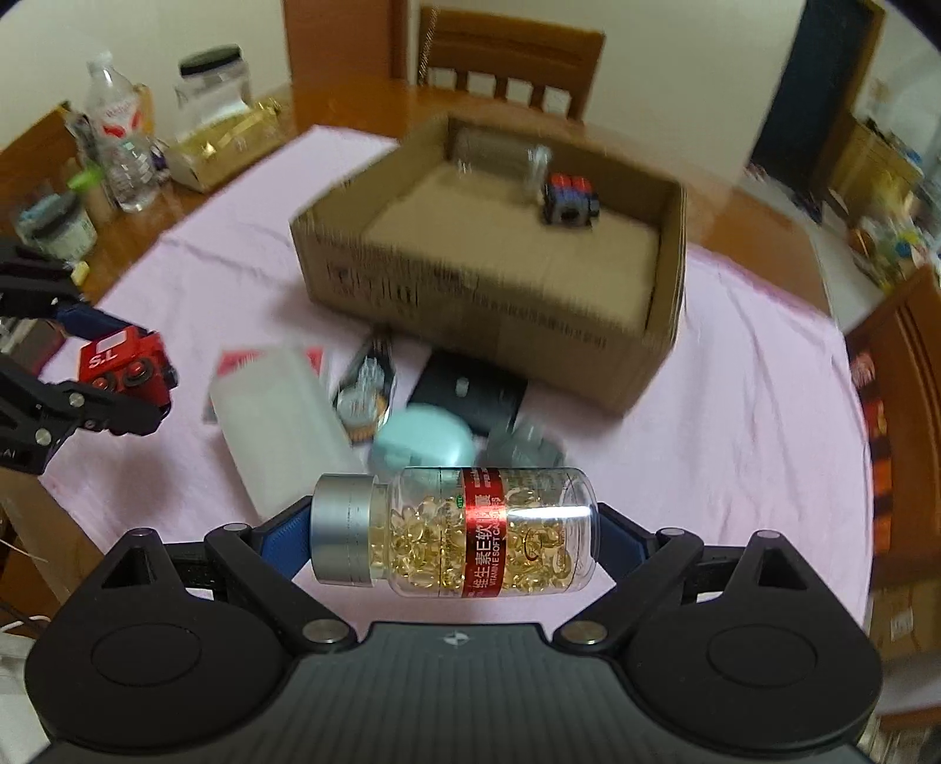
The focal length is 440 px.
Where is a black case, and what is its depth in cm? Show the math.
Position in the image: (468, 394)
Endpoints: (421, 372), (518, 414)
Size in pixels = sqrt((518 - 421)^2 + (414 - 372)^2) = 106 px
Actual size: about 6.8 cm
Distance = focal length * actual size / size in pixels = 440 * 6.8 / 106 = 28.2 cm
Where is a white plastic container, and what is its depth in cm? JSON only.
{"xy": [283, 424], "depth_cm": 21.7}
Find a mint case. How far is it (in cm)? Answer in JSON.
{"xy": [421, 447], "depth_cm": 24.3}
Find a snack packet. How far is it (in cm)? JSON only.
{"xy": [365, 394], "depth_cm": 27.2}
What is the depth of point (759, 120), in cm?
128.4
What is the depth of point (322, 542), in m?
0.111
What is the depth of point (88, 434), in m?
0.248
